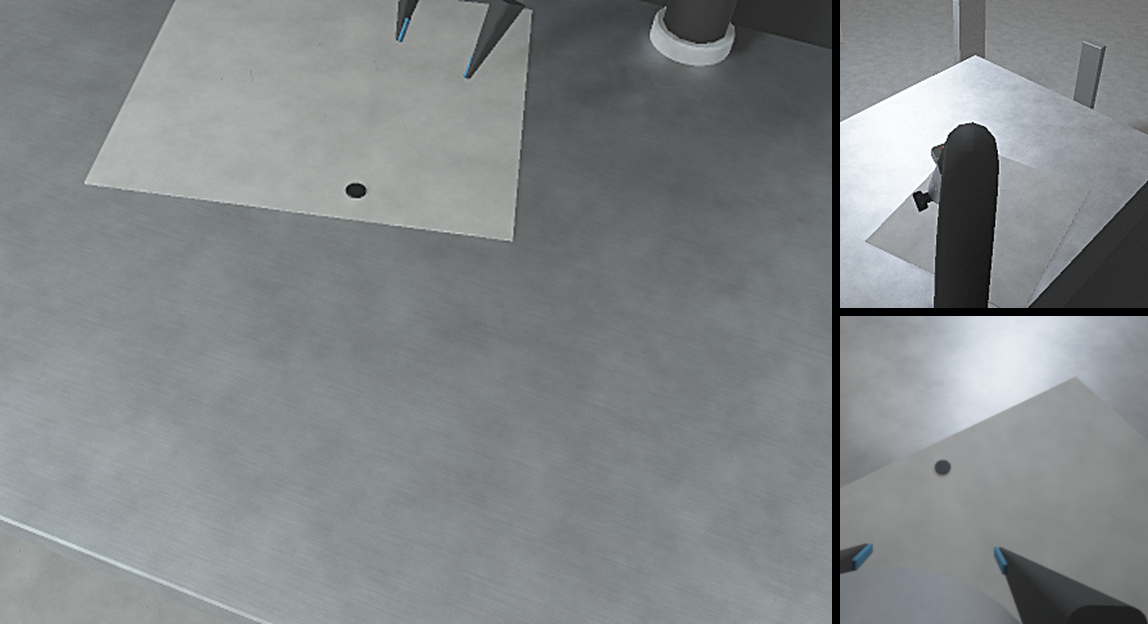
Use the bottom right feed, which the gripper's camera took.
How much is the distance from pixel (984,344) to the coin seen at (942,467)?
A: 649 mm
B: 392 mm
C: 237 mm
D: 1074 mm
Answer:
C
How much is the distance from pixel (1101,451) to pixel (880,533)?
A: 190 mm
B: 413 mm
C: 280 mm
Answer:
C
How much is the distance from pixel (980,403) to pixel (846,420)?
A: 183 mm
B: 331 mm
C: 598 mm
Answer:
A
